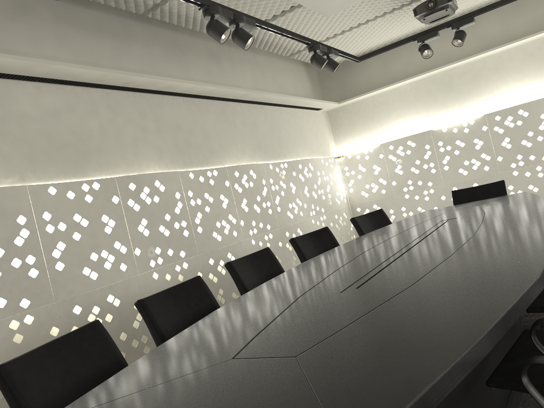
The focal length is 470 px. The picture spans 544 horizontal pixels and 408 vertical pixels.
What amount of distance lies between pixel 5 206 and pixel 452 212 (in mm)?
2708

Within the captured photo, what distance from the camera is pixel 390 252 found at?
2.14 meters

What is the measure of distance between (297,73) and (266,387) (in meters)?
5.21

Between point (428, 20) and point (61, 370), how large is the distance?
13.3 ft

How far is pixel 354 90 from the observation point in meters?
5.99

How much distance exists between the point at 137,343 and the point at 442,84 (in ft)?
14.3

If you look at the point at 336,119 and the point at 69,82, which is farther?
the point at 336,119

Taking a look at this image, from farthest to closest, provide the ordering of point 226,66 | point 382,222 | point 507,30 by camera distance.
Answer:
point 507,30, point 226,66, point 382,222

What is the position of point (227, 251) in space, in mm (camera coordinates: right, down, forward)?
(-362, 379, 3802)

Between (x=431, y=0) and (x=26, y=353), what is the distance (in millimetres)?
3977

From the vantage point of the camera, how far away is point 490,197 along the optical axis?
380 cm

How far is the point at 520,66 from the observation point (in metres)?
5.00

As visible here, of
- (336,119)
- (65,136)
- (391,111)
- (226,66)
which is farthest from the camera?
(336,119)

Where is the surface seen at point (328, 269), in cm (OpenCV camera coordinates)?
(25, 29, 209)

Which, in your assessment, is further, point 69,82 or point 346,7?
point 346,7

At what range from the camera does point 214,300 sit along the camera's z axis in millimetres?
2155

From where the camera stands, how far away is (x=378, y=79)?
19.1ft

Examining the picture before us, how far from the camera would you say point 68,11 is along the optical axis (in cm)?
308

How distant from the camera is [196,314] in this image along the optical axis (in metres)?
2.04

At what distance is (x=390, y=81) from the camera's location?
5736 mm

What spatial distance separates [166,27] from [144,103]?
0.80m

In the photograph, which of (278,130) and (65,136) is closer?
(65,136)

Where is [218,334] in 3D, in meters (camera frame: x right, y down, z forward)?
(-0.16, 0.39, 1.40)
